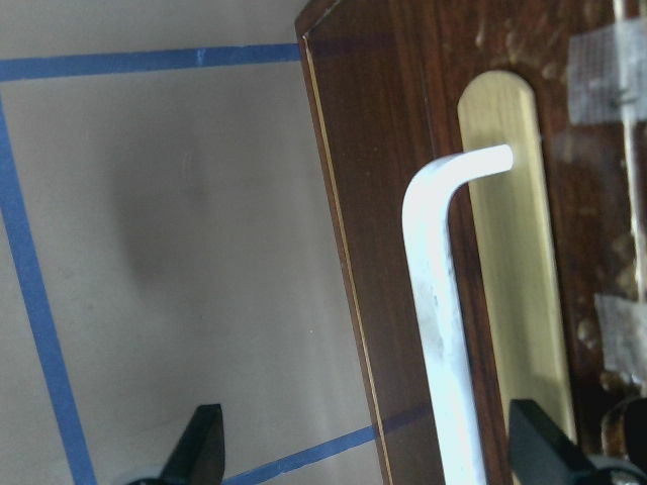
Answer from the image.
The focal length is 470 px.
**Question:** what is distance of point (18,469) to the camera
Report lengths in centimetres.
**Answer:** 23.3cm

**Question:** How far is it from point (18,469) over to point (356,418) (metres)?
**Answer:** 0.185m

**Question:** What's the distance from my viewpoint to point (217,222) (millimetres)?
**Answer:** 260mm

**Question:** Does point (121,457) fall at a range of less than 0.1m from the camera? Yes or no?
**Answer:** No

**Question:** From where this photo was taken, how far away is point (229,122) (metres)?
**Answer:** 0.259m

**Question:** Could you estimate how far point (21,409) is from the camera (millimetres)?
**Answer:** 232mm

